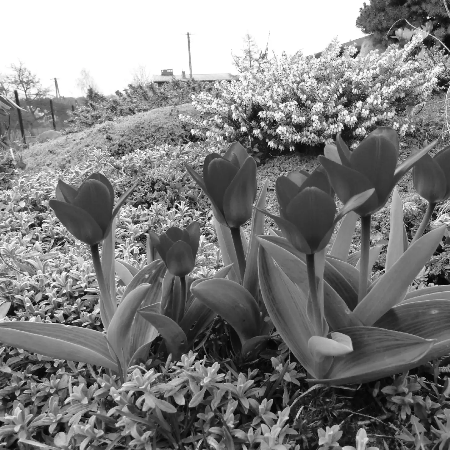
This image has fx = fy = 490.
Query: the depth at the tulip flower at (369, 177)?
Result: The tulip flower at (369, 177) sits about 0.434 meters away.
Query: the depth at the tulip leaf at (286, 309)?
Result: The tulip leaf at (286, 309) sits about 0.468 meters away.
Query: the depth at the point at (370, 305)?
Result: The point at (370, 305) sits about 0.460 meters away.
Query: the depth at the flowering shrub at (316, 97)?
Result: The flowering shrub at (316, 97) sits about 1.109 meters away.
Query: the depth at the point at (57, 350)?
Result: The point at (57, 350) sits about 0.472 meters away.
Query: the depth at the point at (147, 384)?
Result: The point at (147, 384) sits about 0.466 meters away.
